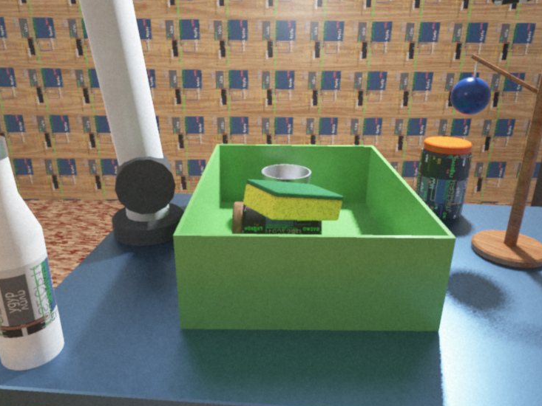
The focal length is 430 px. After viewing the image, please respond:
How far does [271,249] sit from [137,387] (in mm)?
189

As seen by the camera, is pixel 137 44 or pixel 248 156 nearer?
pixel 137 44

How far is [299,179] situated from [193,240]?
1.048 ft

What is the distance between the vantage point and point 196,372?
0.44 metres

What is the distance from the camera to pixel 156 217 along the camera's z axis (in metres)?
0.70

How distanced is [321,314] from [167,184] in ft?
1.05

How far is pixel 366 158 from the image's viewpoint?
83.7 centimetres

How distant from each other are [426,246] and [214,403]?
0.27 metres

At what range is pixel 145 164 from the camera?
0.65 metres

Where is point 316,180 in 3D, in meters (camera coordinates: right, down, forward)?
(0.090, -0.044, 0.854)

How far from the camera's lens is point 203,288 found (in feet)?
1.59

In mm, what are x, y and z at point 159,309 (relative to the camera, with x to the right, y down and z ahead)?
(-138, 132, 538)

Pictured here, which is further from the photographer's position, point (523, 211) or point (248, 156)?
point (248, 156)

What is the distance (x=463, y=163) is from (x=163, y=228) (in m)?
0.53

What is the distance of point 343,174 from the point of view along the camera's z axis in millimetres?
849

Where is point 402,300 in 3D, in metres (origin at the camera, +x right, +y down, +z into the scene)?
(0.148, 0.109, 0.490)

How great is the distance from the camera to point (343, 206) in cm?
85.4

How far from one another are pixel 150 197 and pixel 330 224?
31.2cm

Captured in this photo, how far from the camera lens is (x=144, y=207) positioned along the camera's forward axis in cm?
67.5

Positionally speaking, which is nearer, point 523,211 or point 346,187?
point 523,211

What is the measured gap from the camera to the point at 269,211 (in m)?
0.53
